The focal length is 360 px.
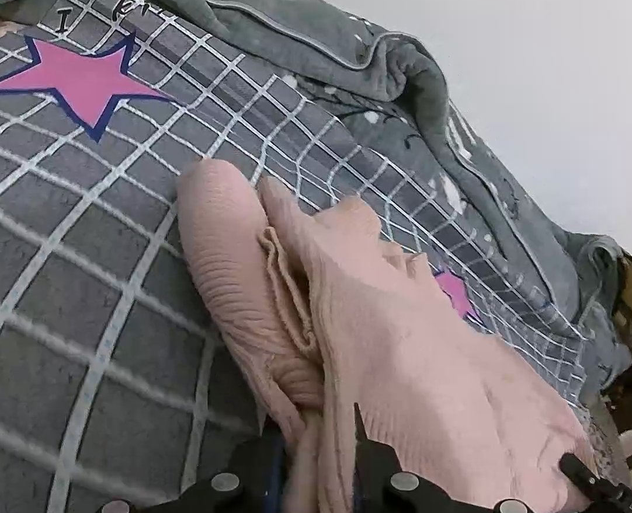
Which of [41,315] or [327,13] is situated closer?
[41,315]

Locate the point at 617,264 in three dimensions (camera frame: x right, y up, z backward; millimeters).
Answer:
(655, 20, -584)

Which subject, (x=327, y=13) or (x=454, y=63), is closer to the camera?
(x=327, y=13)

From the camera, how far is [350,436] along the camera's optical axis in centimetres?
9.5

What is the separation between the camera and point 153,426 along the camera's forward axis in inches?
4.08

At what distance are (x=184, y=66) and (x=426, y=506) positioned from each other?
0.380 meters

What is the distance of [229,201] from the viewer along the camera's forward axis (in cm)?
16.6

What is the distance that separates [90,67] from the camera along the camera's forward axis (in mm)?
234

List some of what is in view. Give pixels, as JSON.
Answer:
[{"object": "pink sweater", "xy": [376, 337]}]

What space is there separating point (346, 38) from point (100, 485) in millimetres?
523

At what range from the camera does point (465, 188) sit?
50.5 centimetres

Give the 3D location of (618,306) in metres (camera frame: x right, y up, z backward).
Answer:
(0.673, -0.071, -0.586)

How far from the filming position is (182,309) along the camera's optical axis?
0.149 metres

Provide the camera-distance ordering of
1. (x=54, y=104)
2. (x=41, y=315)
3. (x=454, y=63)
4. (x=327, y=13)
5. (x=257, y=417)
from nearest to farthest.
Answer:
(x=41, y=315)
(x=257, y=417)
(x=54, y=104)
(x=327, y=13)
(x=454, y=63)

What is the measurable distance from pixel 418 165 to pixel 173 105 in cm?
31.1

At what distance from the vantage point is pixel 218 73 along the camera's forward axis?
321mm

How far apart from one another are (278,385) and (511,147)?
91.9 centimetres

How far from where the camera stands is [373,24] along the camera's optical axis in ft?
1.658
